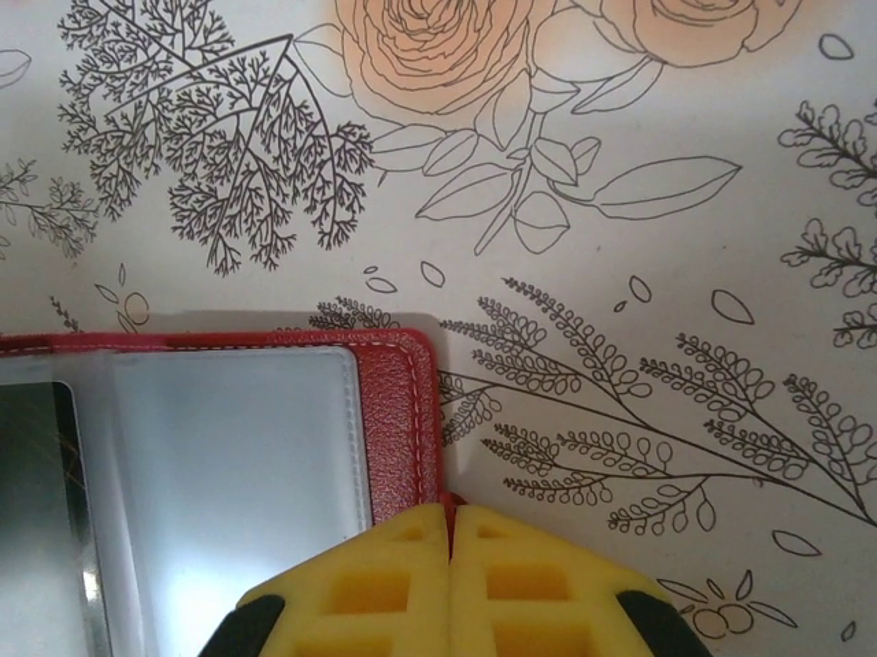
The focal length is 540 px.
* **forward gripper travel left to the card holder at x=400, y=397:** 1.4 centimeters
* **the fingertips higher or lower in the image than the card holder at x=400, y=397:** lower
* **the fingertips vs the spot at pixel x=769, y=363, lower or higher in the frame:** lower
